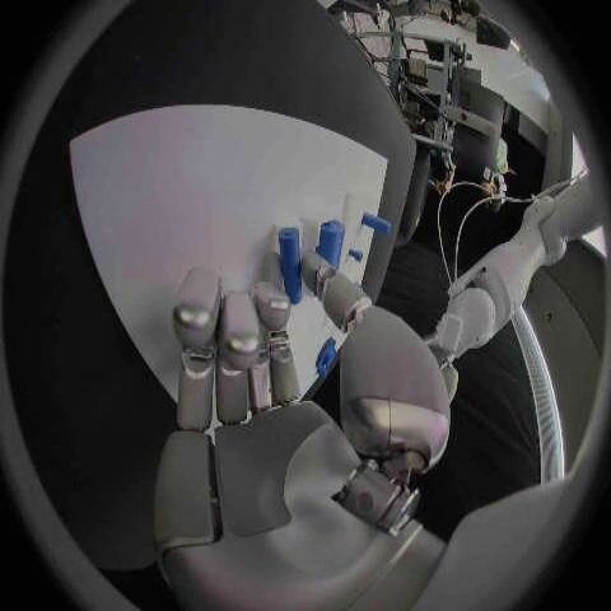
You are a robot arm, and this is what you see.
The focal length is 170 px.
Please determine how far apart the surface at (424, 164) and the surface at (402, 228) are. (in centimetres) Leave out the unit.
46.4
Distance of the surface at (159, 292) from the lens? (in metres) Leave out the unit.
0.077
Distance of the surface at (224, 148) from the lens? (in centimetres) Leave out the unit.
7.4
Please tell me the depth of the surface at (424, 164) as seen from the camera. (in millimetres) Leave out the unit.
916
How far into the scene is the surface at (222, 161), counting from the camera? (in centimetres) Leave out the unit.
7.7
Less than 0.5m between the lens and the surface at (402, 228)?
No.
